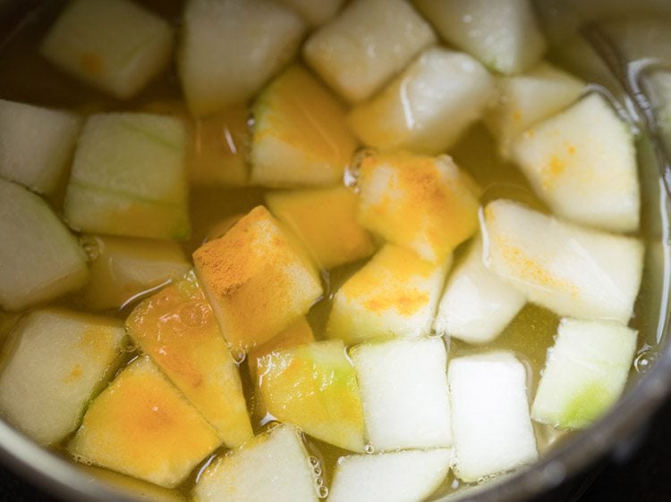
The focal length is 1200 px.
What's the camera depth reading for pixel (346, 176)? 10.3 inches.
What's the spatial distance between the ash gourd cube located at (192, 355) and pixel (661, 376)? About 3.6 inches, straight-line.
What depth does the camera see the ash gourd cube located at (192, 355) at? I'd say 9.4 inches.
distance from camera to pixel (661, 376)? Its depth is about 7.8 inches.
